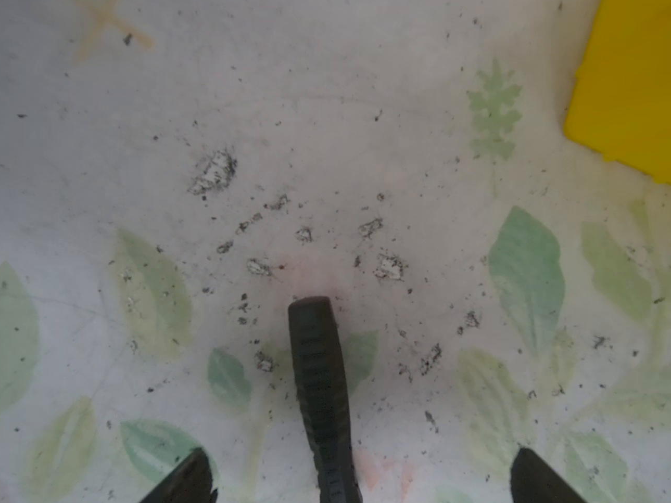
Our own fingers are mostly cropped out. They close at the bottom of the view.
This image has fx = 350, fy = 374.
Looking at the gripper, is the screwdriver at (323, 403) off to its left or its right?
Easy: left.
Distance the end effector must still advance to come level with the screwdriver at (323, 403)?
The screwdriver at (323, 403) is 0.021 m ahead.
